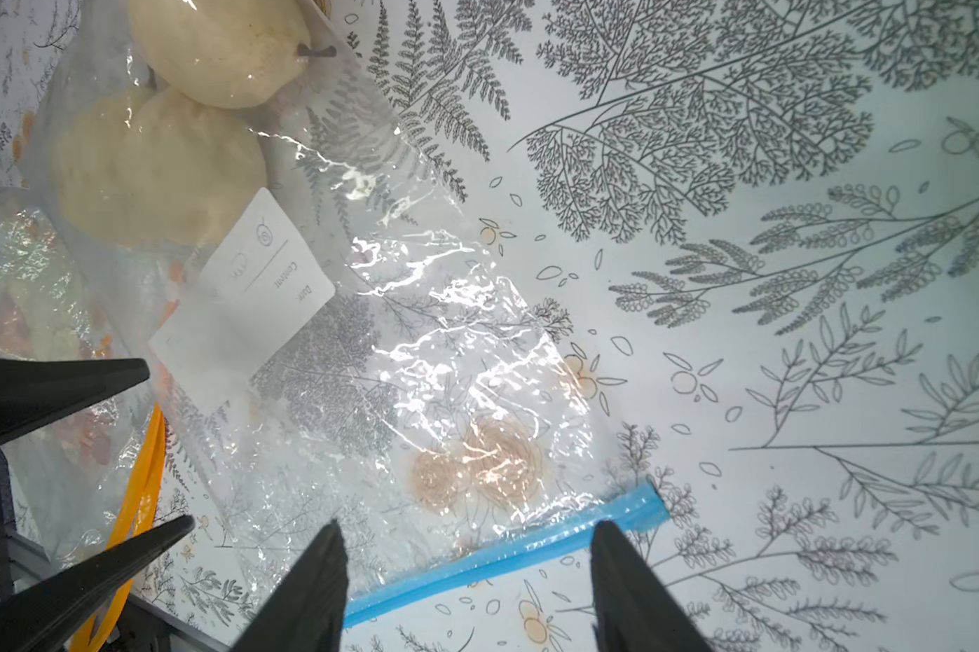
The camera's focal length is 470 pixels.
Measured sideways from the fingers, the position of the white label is 127 millimetres to the left.
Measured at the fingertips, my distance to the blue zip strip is 113 millimetres.
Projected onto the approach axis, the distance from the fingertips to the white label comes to 196 millimetres.
